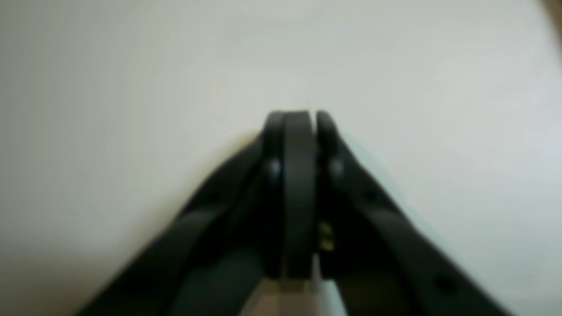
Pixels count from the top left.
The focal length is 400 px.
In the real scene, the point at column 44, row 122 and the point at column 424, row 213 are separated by 161 millimeters, point to point.
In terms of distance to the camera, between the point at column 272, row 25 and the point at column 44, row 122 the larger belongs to the point at column 44, row 122.
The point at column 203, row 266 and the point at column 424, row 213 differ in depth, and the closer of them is the point at column 203, row 266.
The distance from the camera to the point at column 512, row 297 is 114 millimeters.
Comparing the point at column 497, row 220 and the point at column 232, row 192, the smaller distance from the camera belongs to the point at column 232, row 192.
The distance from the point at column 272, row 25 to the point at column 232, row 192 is 85 millimeters.
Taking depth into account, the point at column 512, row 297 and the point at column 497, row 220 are 23 millimeters apart.
